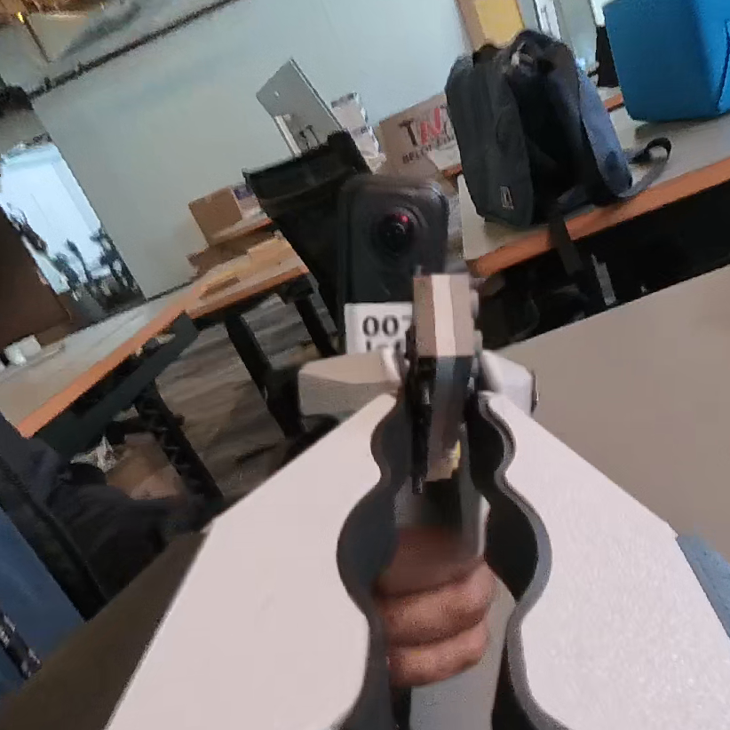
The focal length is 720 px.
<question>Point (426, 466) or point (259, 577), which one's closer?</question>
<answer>point (259, 577)</answer>
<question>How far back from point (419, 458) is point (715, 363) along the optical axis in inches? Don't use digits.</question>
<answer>thirteen inches</answer>
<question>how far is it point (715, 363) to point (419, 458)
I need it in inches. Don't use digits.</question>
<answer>sixteen inches</answer>
